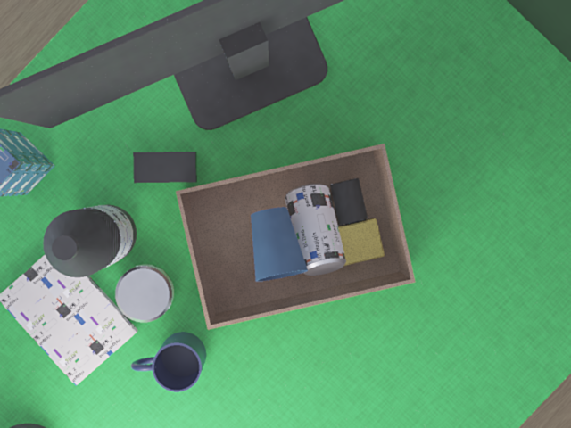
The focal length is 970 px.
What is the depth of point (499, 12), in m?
1.480
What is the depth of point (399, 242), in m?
1.415
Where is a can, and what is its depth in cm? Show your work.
Pixel: (316, 227)
Edges: (304, 184), (326, 273)
Span in the image = √((326 - 304)² + (273 - 184)²) = 92 px
Real span ≈ 13.2 cm
Depth = focal length × real span / span in the image = 970 × 13.2 / 92 = 139.2 cm
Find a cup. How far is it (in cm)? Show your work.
Pixel: (276, 245)
Edges: (254, 247), (297, 239)
Span in the image = √((297 - 254)² + (247 - 239)²) = 44 px
Real span ≈ 6.1 cm
Depth = focal length × real span / span in the image = 970 × 6.1 / 44 = 134.5 cm
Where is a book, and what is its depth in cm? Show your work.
Pixel: (67, 318)
Edges: (28, 270), (107, 357)
Span in the image = √((107 - 28)² + (357 - 270)²) = 118 px
Real span ≈ 17.7 cm
Depth = focal length × real span / span in the image = 970 × 17.7 / 118 = 145.5 cm
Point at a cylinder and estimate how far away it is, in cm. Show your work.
Pixel: (349, 201)
Edges: (344, 181), (353, 221)
Span in the image = √((353 - 344)² + (221 - 181)²) = 41 px
Real span ≈ 6.1 cm
Depth = focal length × real span / span in the image = 970 × 6.1 / 41 = 144.3 cm
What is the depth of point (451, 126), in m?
1.485
